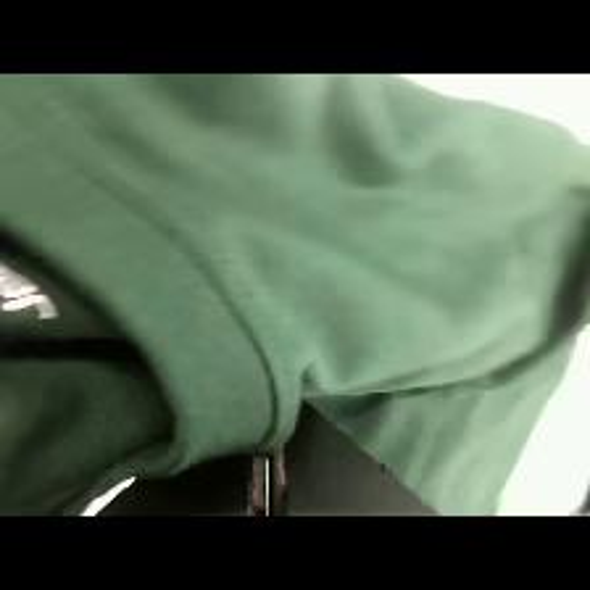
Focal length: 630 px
Could you estimate how much farther the point at [517, 485] is from the camera than the point at [588, 140]? Around 4.0 inches, I think.
Could you estimate how much farther the point at [580, 488] is from the camera than the point at [551, 433]? Around 4.5 inches, I think.
Could you estimate how much farther the point at [567, 470] is from the camera than the point at [514, 485]? Around 3.7 inches, I think.
How far into the scene is the point at [586, 388], counting from the camera? The depth is 20.9 inches.
How far apart, point to point, are the point at [580, 488] and the point at [586, 388]? I get 5.6 inches.
